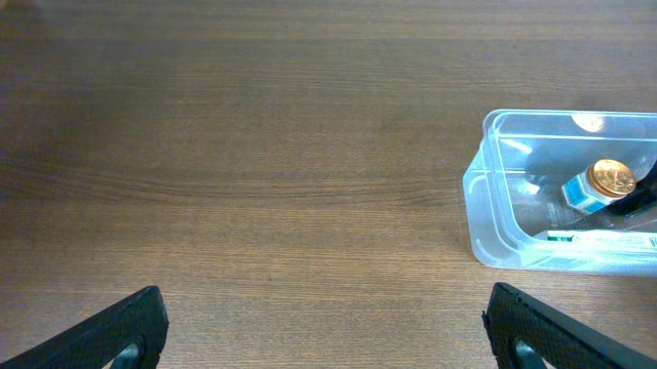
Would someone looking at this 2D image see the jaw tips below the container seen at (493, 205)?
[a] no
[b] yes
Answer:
b
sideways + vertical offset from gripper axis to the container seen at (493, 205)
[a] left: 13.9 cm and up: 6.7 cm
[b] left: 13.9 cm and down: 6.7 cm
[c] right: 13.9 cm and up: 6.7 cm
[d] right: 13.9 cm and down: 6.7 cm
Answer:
d
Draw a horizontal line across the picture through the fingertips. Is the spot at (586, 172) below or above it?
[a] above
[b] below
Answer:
a
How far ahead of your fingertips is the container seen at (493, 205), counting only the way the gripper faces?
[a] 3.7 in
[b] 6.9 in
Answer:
b
